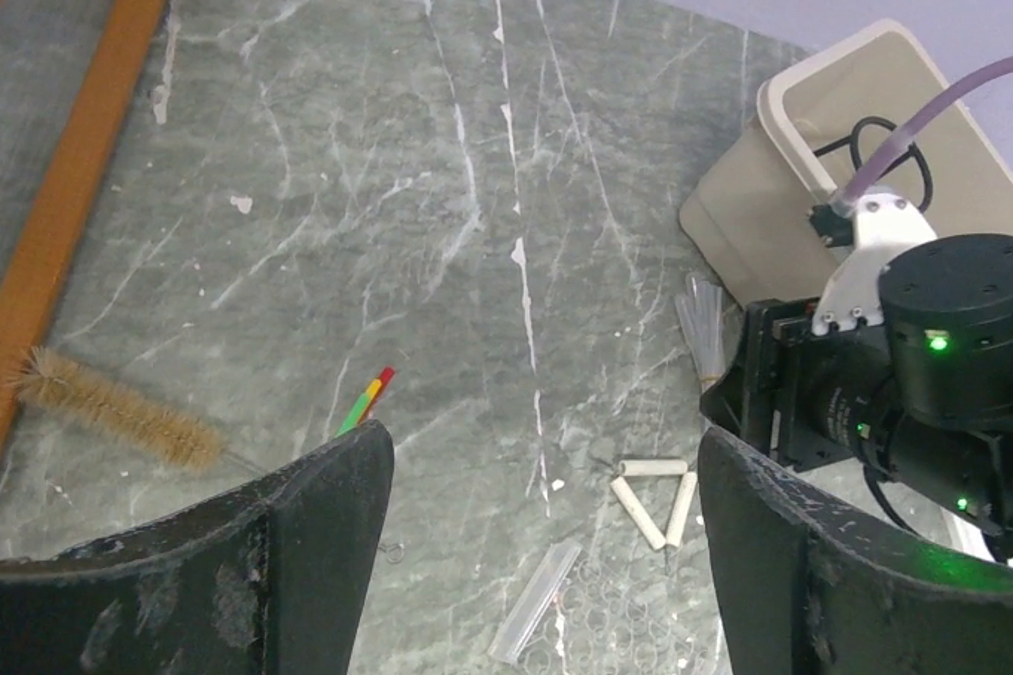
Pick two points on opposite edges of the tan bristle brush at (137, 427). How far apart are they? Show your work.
Physical size ≈ 2.4 cm
Endpoints: (130, 445), (151, 399)
Size in the image = √((151 - 130)² + (445 - 399)²) = 51 px
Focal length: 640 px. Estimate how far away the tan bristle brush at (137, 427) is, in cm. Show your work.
Depth = focal length × physical size / size in the image = 640 × 2.4 / 51 = 30.1 cm
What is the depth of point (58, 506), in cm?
30.4
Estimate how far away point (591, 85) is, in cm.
53.8
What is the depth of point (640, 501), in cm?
44.0
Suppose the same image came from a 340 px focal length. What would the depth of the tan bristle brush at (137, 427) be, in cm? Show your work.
Depth = focal length × physical size / size in the image = 340 × 2.4 / 51 = 16.0 cm
